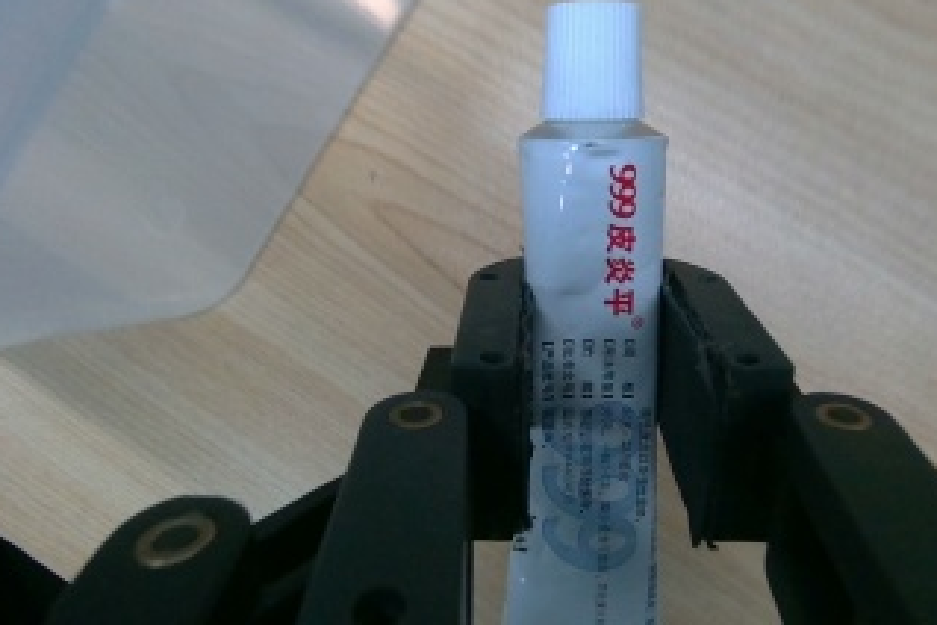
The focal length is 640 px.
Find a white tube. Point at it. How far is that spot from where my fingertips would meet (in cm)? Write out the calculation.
Where the fingertips would meet: pixel (588, 308), depth ≈ 11.2 cm
White tube: pixel (593, 151), depth ≈ 8.7 cm
Ahead = object depth - fingertip depth = 8.7 - 11.2 = -2.5 cm
Right of the fingertips ≈ -0.1 cm
Down from the fingertips ≈ -2.3 cm
Straight-line distance = sqrt(ahead^2 + right^2 + down^2) = sqrt((-2.5)^2 + (-0.1)^2 + (-2.3)^2) = 3.4 cm
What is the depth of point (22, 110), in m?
0.177
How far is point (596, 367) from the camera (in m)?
0.091
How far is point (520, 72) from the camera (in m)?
0.169
